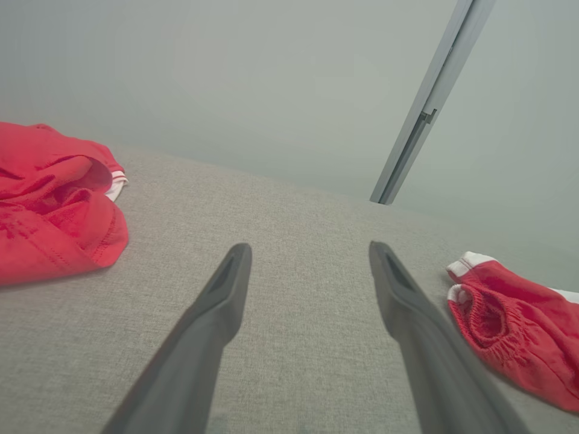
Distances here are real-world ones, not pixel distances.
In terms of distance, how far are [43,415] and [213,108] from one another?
23.42 inches

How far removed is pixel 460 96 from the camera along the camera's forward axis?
25.45 inches

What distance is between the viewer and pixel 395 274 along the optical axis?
85 millimetres

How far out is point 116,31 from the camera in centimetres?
56.1

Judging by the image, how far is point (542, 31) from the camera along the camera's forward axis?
1.877 feet

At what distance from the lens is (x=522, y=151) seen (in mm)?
705

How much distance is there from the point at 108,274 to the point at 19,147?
147mm

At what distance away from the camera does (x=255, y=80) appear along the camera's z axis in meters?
0.617

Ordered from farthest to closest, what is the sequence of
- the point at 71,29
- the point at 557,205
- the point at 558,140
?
1. the point at 557,205
2. the point at 558,140
3. the point at 71,29

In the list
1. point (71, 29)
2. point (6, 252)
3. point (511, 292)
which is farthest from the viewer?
point (71, 29)

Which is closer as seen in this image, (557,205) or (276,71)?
(276,71)

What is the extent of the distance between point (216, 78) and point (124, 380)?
1.905 feet

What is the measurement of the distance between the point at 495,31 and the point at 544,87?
0.617 feet

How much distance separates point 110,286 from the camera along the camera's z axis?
0.692 feet

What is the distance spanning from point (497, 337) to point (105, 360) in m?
0.272

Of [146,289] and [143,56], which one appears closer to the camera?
[146,289]

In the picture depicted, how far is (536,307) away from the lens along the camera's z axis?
23.6cm

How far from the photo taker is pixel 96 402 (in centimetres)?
15.3

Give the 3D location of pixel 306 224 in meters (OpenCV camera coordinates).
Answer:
(0.020, 0.009, 0.339)

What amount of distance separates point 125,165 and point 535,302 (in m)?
0.453

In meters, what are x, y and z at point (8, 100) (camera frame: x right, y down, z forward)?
(-0.554, -0.230, 0.611)

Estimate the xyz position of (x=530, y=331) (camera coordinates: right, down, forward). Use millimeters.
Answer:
(189, 90, 208)

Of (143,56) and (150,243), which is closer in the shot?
(150,243)
